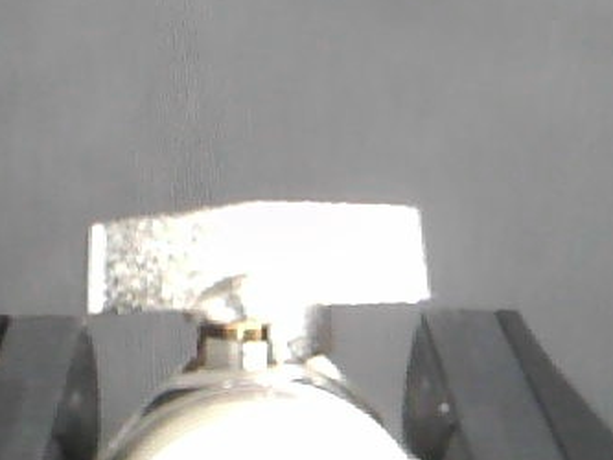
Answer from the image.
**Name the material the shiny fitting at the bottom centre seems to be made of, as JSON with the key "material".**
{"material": "metal"}

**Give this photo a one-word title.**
Glare

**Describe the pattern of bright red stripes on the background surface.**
The background surface is plain grey, with no red stripes on it.

**The spot at (258,256) is how far from the camera? Give it in cm. Use a full sentence.**
Measured from the camera, the spot at (258,256) is 12.8 centimeters away.

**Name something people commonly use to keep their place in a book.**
A bookmark

